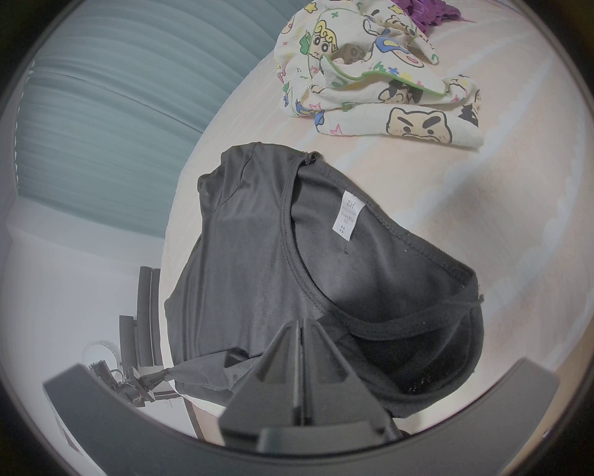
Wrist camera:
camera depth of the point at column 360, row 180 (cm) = 12.5
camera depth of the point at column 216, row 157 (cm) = 42.4
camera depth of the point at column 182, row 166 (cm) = 135.2
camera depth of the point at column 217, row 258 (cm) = 24.3
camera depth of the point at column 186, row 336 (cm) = 28.3
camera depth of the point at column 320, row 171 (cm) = 13.7
